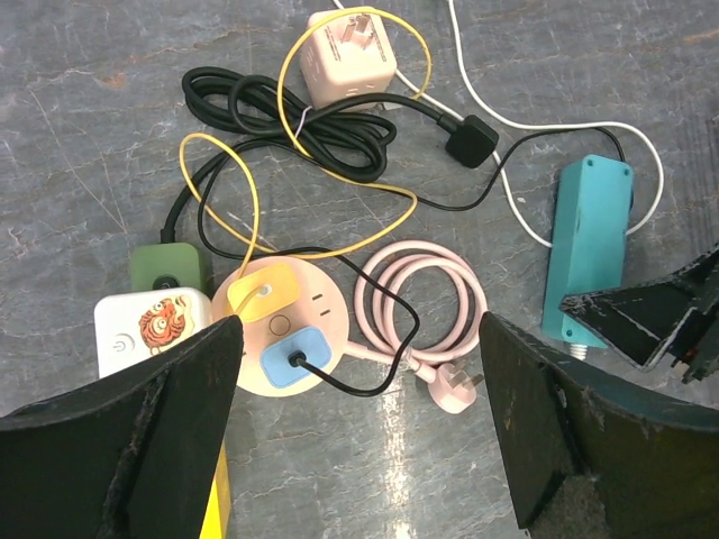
Q: Swiping the pale blue adapter at (595, 184) away from the gripper: right or left, from the camera's view?
A: Right.
Q: Hauling the yellow plug at (275, 281) over to the pale blue adapter at (595, 184), which side of the yellow plug at (275, 281) is the leading side, left or right?
A: Right.
